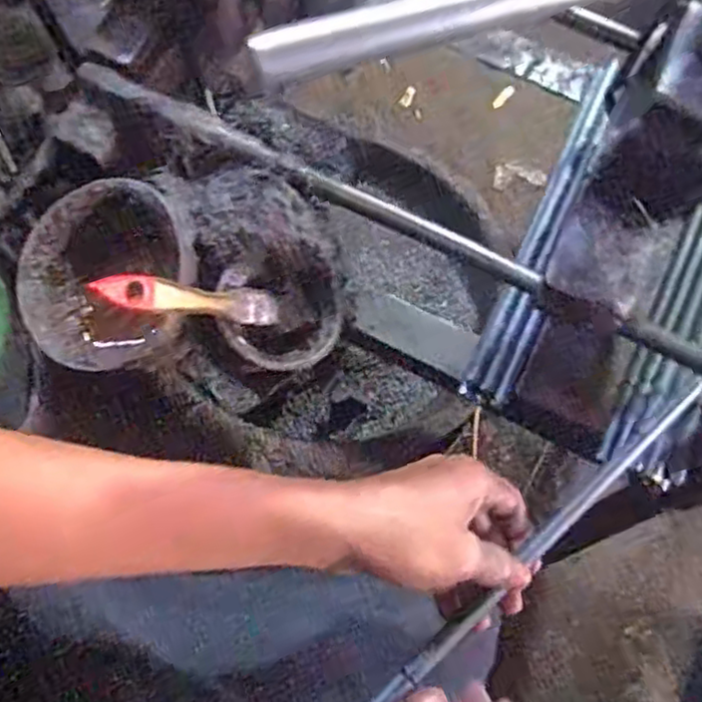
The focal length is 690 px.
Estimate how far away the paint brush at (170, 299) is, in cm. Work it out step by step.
Edge pixels: (85, 286), (278, 311)
True span across the line of sight ≈ 12.2 cm
Apparent span = √((278 − 85)² + (311 − 286)²) = 195 px
Distance from the camera = focal length × true span / apparent span = 690 × 12.2 / 195 = 43.2 cm
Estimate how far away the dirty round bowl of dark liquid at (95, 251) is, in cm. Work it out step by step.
Edge pixels: (102, 178), (102, 372)
True span across the line of sight ≈ 13.4 cm
Apparent span = 372 − 178 = 194 px
Distance from the camera = focal length × true span / apparent span = 690 × 13.4 / 194 = 47.7 cm
